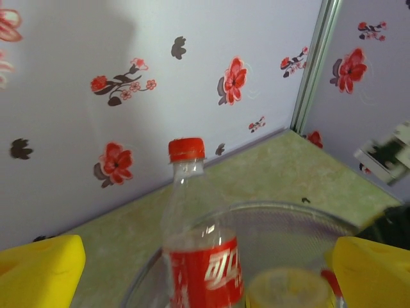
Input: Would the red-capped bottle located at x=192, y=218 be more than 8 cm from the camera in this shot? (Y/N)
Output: Y.
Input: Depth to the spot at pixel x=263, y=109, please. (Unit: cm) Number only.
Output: 73.2
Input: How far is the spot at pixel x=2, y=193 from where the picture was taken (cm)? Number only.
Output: 44.7
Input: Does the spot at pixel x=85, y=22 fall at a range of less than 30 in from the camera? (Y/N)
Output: Y.
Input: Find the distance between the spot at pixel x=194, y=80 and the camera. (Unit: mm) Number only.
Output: 545
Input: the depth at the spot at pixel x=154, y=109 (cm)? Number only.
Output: 53.0
